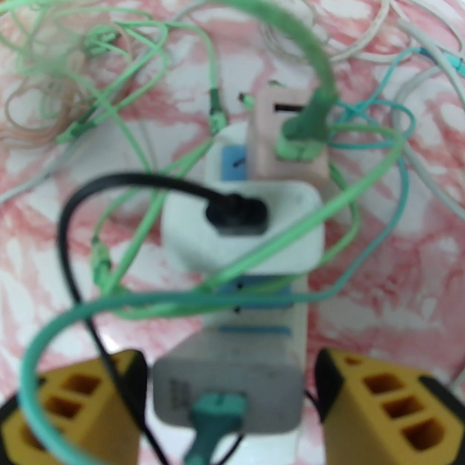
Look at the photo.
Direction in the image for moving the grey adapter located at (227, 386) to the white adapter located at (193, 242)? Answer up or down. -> Up
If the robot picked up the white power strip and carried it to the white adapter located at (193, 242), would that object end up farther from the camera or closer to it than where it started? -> Closer
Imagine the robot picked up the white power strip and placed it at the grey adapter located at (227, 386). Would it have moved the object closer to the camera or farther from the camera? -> Closer
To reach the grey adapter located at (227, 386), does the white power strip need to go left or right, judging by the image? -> Left
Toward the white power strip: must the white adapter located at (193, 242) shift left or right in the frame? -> Right
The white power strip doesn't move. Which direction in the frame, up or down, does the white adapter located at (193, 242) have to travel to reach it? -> Down
